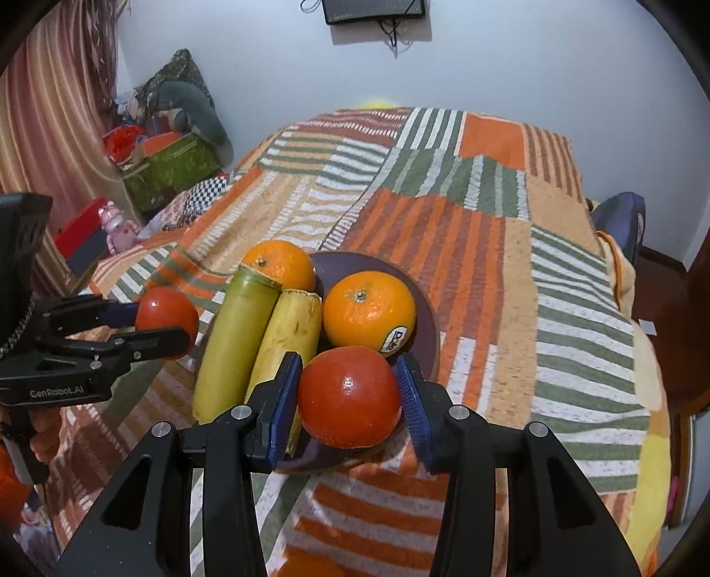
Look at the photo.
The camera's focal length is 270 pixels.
[INFO] the spot at pixel x=415, y=203 rearward offset from the spot at pixel x=277, y=350: 14.6 cm
[INFO] the spot at pixel x=544, y=310 depth (from camera): 19.2 cm
[INFO] closer to camera (the spot at pixel x=274, y=383 vs the spot at pixel x=164, y=260): The spot at pixel x=274, y=383
[INFO] nearer item, the spot at pixel x=345, y=439 vs the spot at pixel x=481, y=261: The spot at pixel x=345, y=439
[INFO] the spot at pixel x=544, y=310 to the spot at pixel x=481, y=261 dist: 8.0 cm
